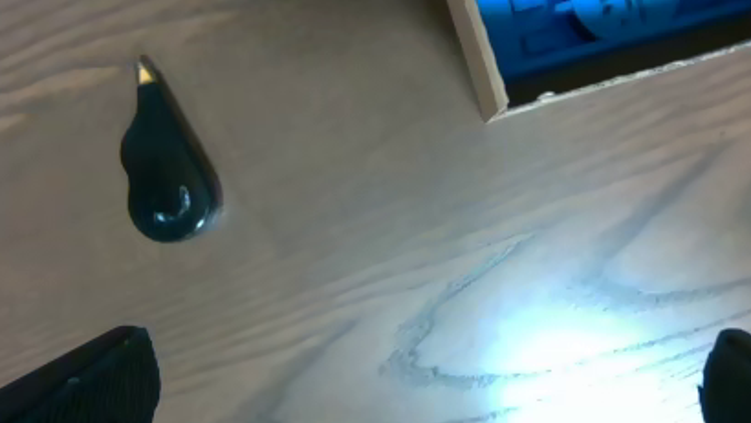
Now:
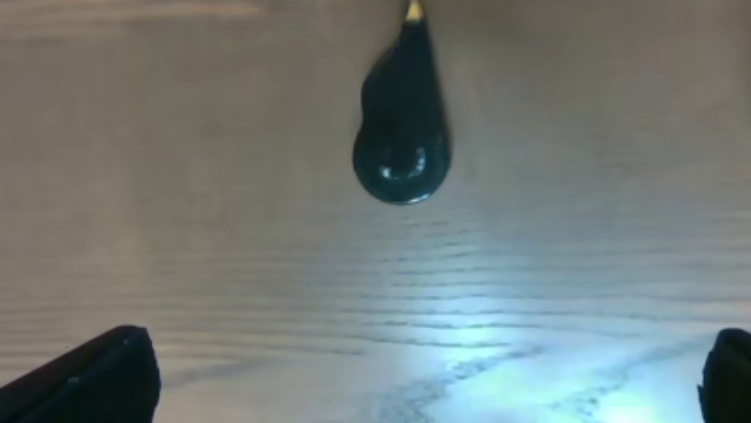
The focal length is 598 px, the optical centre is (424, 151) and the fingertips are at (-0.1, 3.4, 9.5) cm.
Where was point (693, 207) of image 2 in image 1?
[430, 158]
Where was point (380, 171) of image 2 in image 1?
[155, 217]
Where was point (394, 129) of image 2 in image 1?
[155, 178]
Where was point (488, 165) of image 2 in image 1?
[252, 181]
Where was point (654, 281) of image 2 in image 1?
[422, 231]
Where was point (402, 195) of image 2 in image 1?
[180, 231]
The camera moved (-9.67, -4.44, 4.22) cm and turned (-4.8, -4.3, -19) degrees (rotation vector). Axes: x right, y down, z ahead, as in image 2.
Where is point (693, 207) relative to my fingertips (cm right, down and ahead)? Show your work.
Match in image 1: (430, 158)
Lens distortion: small
Without the rotation = (430, 158) rotated by (4.8, 4.3, 19) degrees = (480, 118)
Shift in x = 480 - 693 = -213 px
Pixels from centre = 480 - 424 = 56 px
Depth = (focal length · move right - pixels from centre · move ahead) / shift = (598 · (-9.67) - 56 · 4.22) / (-213) = (-5782.66 - 236.32) / (-213) = -6018.98 / (-213) = 28.3 cm
Right of the camera = (x - centre x) · depth / focal length = (693 - 424) · 28.3 / 598 = 12.7 cm
Down from the camera = (y - centre y) · depth / focal length = (207 - 151) · 28.3 / 598 = 2.7 cm
From the fingertips = (right, down, depth) - fingertips = (12.7, 2.7, 28.3) - (-0.1, 3.4, 9.5) = (12.8, -0.7, 18.8) cm
Between the fingers? no
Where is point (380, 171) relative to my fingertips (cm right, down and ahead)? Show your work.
Match in image 1: (155, 217)
Lens distortion: small
Without the rotation = (155, 217) rotated by (4.8, 4.3, 19) degrees = (208, 85)
Shift in x = 208 - 380 = -172 px
Pixels from centre = 208 - 424 = -216 px
Depth = (focal length · move right - pixels from centre · move ahead) / shift = (598 · (-9.67) - (-216) · 4.22) / (-172) = (-5782.66 - (-911.52)) / (-172) = -4871.14 / (-172) = 28.3 cm
Right of the camera = (x - centre x) · depth / focal length = (380 - 424) · 28.3 / 598 = -2.1 cm
Down from the camera = (y - centre y) · depth / focal length = (171 - 151) · 28.3 / 598 = 0.9 cm
From the fingertips = (right, down, depth) - fingertips = (-2.1, 0.9, 28.3) - (-0.1, 3.4, 9.5) = (-2.0, -2.5, 18.8) cm
Between the fingers? no
